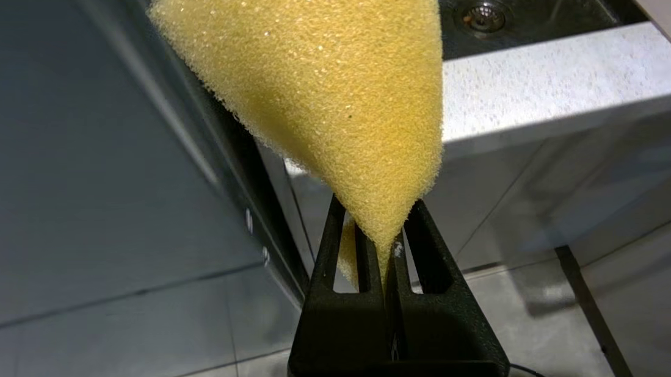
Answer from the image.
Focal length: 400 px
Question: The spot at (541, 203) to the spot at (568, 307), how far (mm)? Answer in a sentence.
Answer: My estimate is 632 mm.

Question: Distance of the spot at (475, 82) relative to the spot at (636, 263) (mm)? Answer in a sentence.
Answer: I'd say 702 mm.

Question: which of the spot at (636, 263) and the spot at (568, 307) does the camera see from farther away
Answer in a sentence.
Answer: I'd go with the spot at (568, 307).

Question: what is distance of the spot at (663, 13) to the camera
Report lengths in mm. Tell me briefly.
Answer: Estimated at 462 mm.

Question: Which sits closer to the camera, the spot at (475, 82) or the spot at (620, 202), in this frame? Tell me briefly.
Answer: the spot at (475, 82)

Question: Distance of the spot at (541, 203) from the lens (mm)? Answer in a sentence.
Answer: Its depth is about 654 mm.

